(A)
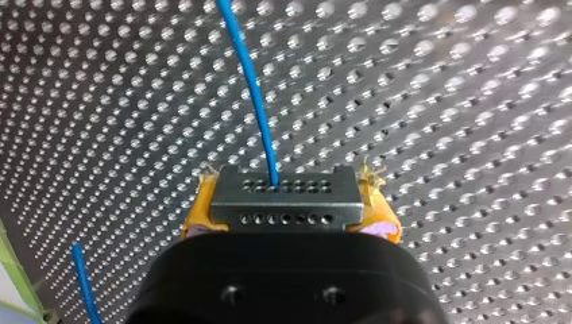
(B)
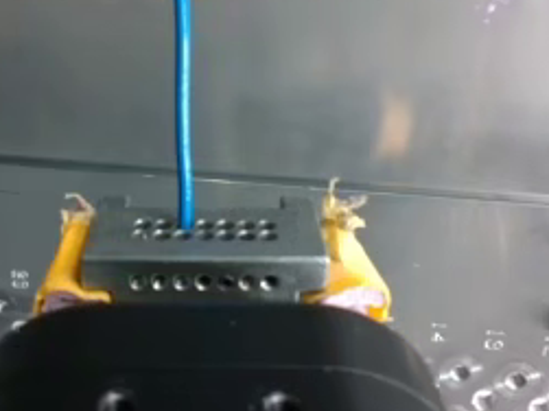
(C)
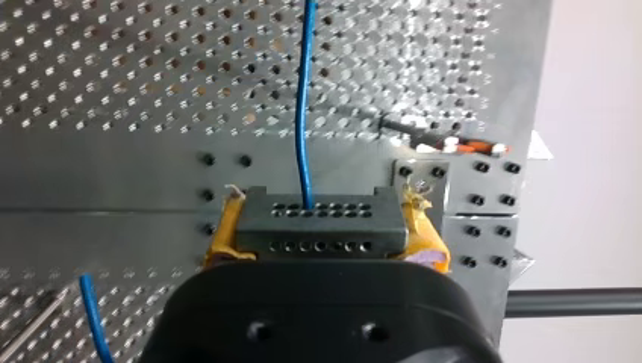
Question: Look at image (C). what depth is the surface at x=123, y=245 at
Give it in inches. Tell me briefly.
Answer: Depth: 15.2 inches.

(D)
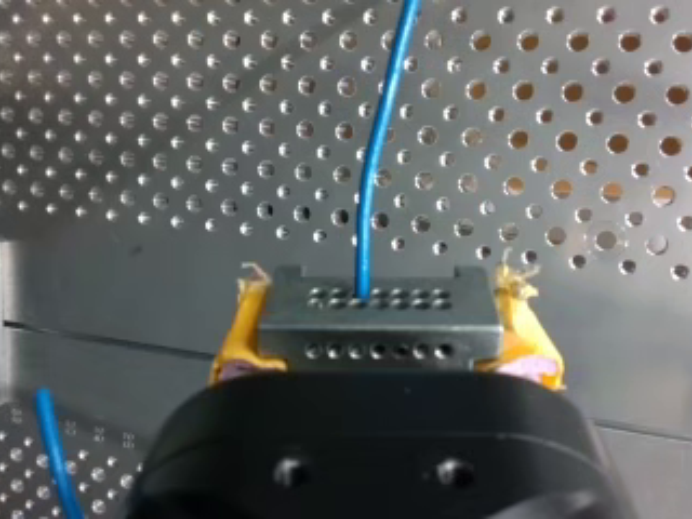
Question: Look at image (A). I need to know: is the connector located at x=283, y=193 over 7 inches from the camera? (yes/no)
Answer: No

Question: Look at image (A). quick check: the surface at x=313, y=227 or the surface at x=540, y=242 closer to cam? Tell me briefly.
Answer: Going with the surface at x=313, y=227.

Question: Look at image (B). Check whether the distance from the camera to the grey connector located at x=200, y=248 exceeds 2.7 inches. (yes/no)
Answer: Yes

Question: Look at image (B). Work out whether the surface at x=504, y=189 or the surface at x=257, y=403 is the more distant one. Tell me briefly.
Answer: I'd go with the surface at x=504, y=189.

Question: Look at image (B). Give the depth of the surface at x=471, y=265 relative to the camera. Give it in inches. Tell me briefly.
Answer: 9.8 inches, roughly.

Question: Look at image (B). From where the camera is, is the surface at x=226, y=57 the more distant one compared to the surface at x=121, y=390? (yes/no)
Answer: Yes

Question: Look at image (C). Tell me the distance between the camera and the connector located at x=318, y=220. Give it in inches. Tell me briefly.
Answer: It's roughly 4.6 inches from the lens.

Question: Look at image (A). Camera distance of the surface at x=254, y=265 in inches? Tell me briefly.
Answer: Estimated at 3.0 inches.

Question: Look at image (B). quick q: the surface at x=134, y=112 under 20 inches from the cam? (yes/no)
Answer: Yes

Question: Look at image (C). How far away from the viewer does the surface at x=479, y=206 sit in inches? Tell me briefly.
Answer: It's 16.5 inches away.

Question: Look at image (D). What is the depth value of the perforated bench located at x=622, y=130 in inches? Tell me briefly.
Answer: The perforated bench located at x=622, y=130 sits about 10.3 inches away.

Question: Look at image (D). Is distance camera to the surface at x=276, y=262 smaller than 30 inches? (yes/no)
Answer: Yes

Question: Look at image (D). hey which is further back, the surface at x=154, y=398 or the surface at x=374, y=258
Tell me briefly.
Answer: It would be the surface at x=154, y=398.

